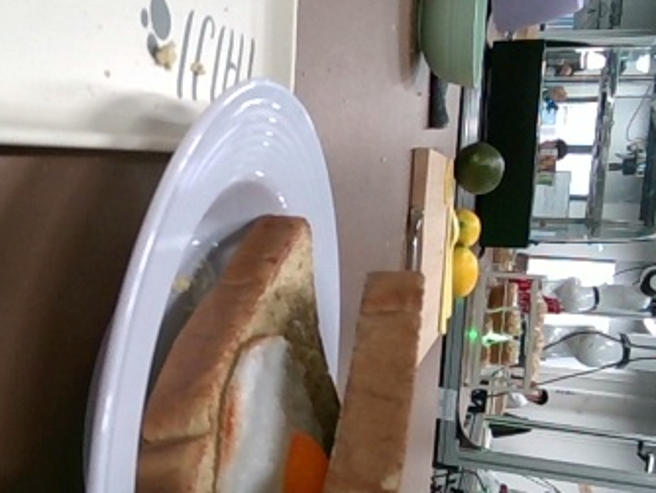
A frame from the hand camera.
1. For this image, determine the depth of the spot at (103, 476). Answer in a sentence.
I'd say 14.6 centimeters.
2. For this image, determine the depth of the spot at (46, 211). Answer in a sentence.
I'd say 17.9 centimeters.
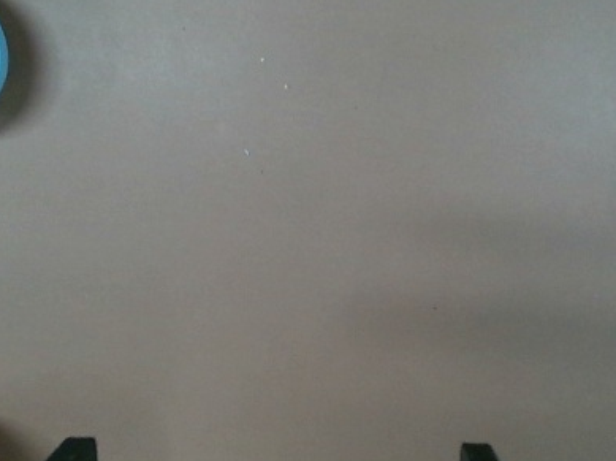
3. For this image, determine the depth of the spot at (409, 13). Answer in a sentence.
I'd say 56.1 centimeters.
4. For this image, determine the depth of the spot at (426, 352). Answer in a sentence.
I'd say 61.2 centimeters.
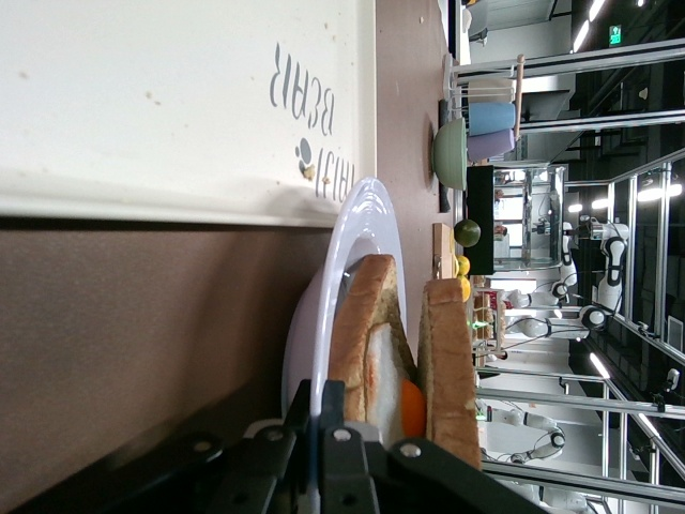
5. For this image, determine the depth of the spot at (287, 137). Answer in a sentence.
I'd say 20.0 centimeters.
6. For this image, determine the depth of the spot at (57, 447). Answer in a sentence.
I'd say 9.3 centimeters.
